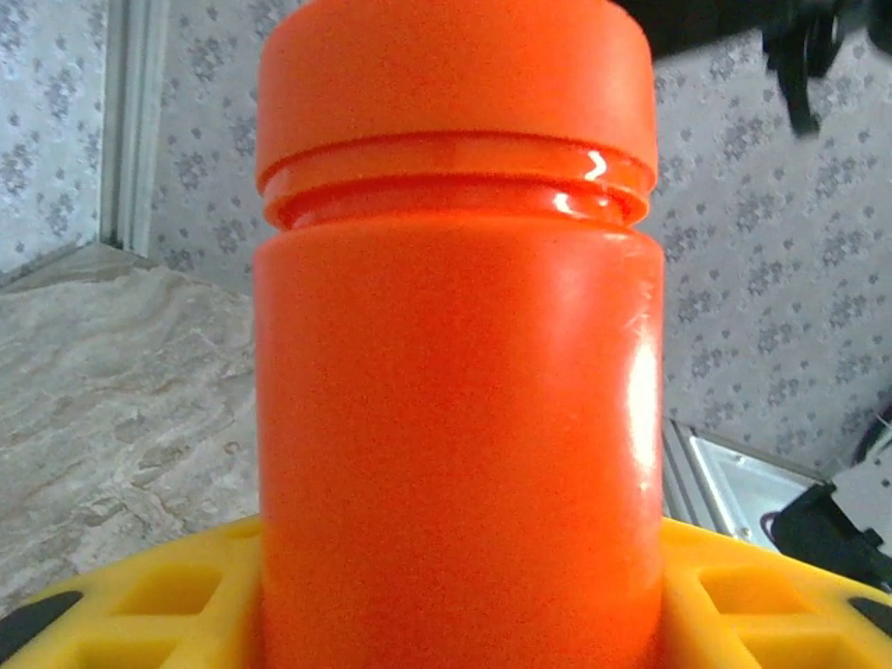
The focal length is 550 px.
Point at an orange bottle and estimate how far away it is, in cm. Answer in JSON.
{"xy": [460, 285], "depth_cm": 4.9}
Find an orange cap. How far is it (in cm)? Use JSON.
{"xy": [360, 73], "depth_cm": 5.1}
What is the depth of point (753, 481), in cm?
70.4
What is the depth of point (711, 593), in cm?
6.7
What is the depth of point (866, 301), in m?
0.669
